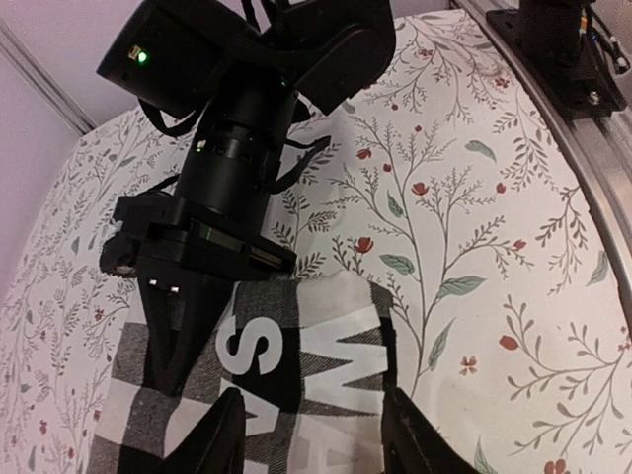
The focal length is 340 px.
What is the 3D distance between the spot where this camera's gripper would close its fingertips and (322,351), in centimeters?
3.4

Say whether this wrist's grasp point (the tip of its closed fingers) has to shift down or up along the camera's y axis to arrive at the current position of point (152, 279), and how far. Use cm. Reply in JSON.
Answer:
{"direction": "up", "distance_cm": 2.9}

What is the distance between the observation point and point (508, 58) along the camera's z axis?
0.266m

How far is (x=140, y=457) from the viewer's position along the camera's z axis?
138mm

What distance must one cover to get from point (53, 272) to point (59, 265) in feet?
0.049

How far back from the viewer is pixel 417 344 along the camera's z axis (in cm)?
17.2

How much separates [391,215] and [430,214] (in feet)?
0.085

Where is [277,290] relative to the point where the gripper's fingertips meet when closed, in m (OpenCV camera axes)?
(-0.016, -0.026, 0.051)

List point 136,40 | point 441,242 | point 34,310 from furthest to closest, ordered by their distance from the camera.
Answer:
point 34,310 → point 441,242 → point 136,40

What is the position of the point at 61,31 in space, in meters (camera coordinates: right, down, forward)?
(-0.442, -0.354, 0.403)

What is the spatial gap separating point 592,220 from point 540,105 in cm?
11.6

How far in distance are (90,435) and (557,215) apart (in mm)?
389

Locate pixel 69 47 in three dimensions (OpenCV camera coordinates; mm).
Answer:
(-440, -334, 435)

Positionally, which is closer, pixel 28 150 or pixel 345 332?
pixel 345 332

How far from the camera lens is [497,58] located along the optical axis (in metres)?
0.270

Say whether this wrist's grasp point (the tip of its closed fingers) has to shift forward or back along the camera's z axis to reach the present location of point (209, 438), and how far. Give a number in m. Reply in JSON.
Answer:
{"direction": "back", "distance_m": 0.028}

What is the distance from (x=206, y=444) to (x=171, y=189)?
30.1 cm

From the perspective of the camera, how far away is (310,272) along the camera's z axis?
0.219 meters

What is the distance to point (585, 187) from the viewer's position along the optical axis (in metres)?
0.178

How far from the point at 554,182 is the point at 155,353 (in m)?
0.266

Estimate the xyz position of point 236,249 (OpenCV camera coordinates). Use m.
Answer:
(-0.038, 0.008, 0.163)

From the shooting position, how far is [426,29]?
0.333 metres

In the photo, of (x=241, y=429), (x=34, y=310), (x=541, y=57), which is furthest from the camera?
(x=34, y=310)

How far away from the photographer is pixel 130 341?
179 mm

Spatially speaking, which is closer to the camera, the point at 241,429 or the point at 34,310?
the point at 241,429

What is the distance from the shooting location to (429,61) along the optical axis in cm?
29.7

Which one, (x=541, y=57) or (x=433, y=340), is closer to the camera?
(x=433, y=340)
